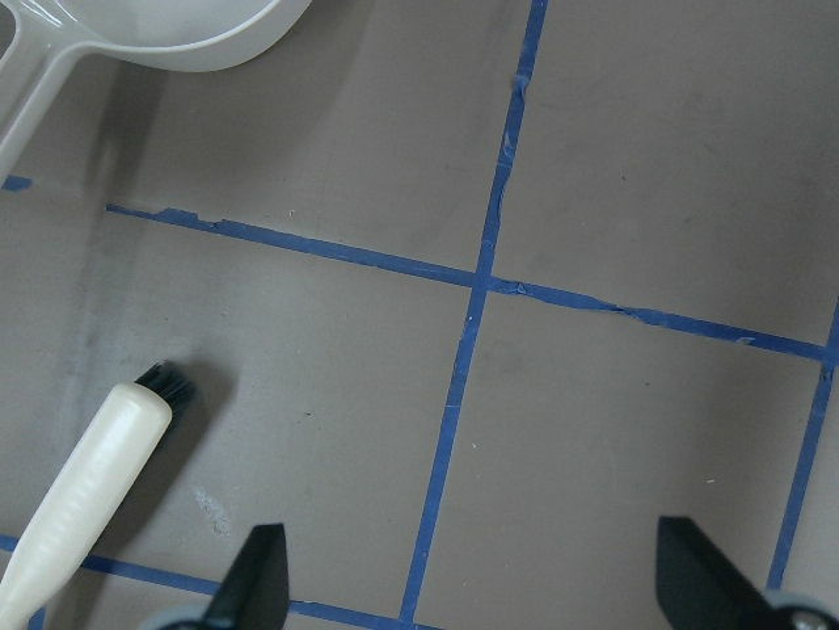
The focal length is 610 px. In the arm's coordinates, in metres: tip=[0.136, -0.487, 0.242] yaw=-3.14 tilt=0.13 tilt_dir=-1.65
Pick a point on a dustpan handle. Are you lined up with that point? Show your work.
Dustpan handle: at (36, 64)
Going straight down, the gripper lands at: (438, 407)
Offset right in the image ≈ -0.218 m
Offset up in the image ≈ 0.202 m
Image right, in the arm's axes = (cos(yaw), sin(yaw)) = (cos(-3.14), sin(-3.14)) = (-1.000, -0.002)
Image up, in the arm's axes = (-sin(yaw), cos(yaw)) = (0.002, -1.000)
Move = offset right × image right + offset up × image up = -0.218 × (-1.000, -0.002) + 0.202 × (0.002, -1.000) = (0.218, -0.202) m
New position = tip + move = (0.136, -0.487) + (0.218, -0.202) = (0.354, -0.689) m
Length of the move = √(0.218² + (-0.202)²) = 0.297 m
Lined up (within 0.02 m)? 0.297 ≥ 0.02, so no
